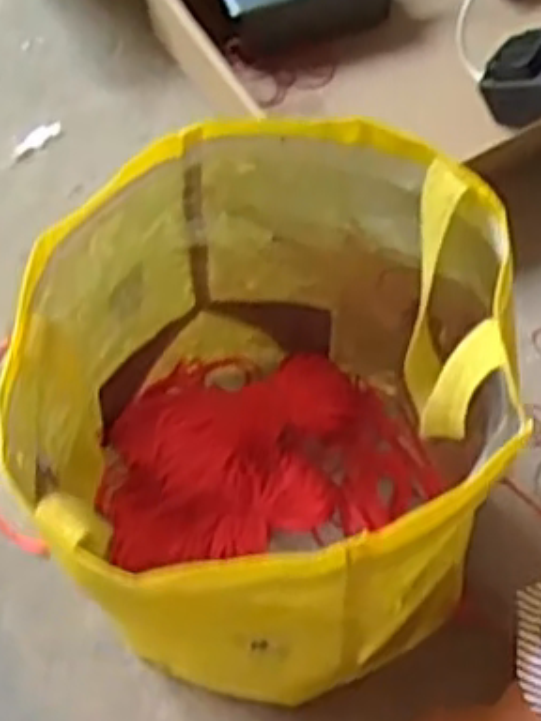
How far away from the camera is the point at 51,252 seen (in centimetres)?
52.4

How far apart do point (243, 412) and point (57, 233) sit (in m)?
0.214

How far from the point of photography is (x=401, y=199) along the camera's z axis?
567 millimetres

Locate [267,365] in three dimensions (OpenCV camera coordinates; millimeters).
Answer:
(-2, 4, 754)

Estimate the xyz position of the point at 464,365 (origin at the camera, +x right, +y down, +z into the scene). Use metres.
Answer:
(0.089, 0.002, 0.507)

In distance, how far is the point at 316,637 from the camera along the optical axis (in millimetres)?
518

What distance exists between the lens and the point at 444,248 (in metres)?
0.564

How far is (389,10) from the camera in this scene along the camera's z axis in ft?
2.804

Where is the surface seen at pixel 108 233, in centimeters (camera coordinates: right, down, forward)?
(-8.0, -6.2, 54.6)

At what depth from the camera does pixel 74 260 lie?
1.791ft

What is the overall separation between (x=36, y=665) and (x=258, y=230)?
0.977 ft

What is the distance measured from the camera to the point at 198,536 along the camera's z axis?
655mm

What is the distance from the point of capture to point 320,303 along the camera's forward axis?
2.252ft

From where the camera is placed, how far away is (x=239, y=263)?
65.4 centimetres
